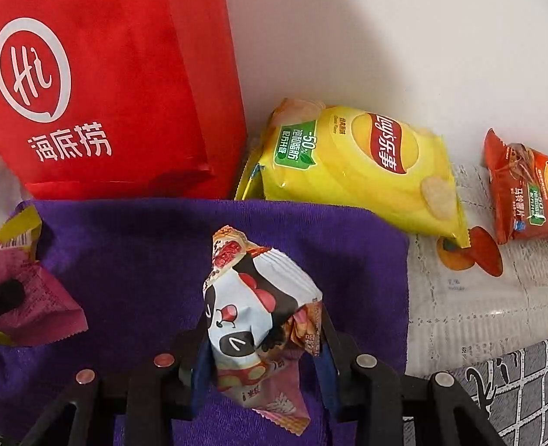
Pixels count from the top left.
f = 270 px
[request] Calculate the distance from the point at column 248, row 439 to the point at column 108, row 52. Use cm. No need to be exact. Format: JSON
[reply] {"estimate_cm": 22}
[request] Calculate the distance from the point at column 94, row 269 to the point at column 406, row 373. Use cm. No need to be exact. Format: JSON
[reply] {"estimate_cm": 24}
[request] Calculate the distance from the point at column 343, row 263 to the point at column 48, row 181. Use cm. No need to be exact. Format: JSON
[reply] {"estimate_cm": 26}
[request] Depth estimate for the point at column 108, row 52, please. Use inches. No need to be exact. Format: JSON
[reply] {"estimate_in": 4}
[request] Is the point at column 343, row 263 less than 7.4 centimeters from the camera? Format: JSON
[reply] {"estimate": false}
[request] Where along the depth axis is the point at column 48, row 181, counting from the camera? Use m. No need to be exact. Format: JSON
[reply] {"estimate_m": 0.18}
